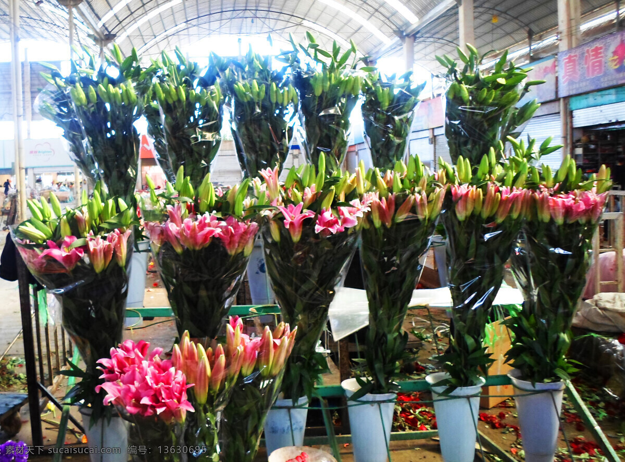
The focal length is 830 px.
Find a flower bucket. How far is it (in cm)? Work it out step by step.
Pixel: (259, 277)
Edges: (256, 239), (262, 304)
Size in pixels = sqrt((262 - 256)**2 + (304 - 239)**2) = 65 px
Real size ~ 28.7 cm
Distance = focal length * real size / size in pixels = 830 * 28.7 / 65 = 366.5 cm
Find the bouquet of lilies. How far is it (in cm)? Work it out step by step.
Pixel: (308, 254)
Edges: (300, 396), (321, 155)
Size in pixels = sqrt((321 - 300)**2 + (396 - 155)**2) = 242 px
Real size ~ 74.6 cm
Distance = focal length * real size / size in pixels = 830 * 74.6 / 242 = 255.9 cm
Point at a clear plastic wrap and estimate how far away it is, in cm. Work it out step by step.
Pixel: (395, 264)
Edges: (374, 391), (412, 159)
Size in pixels = sqrt((412 - 374)**2 + (391 - 159)**2) = 235 px
Real size ~ 75.9 cm
Distance = focal length * real size / size in pixels = 830 * 75.9 / 235 = 268.1 cm
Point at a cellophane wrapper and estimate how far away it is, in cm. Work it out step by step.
Pixel: (474, 274)
Edges: (465, 385), (478, 215)
Size in pixels = sqrt((478 - 465)**2 + (385 - 215)**2) = 170 px
Real size ~ 57.0 cm
Distance = focal length * real size / size in pixels = 830 * 57.0 / 170 = 278.3 cm
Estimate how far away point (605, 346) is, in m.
5.40
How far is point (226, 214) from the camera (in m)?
2.50
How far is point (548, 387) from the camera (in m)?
2.82
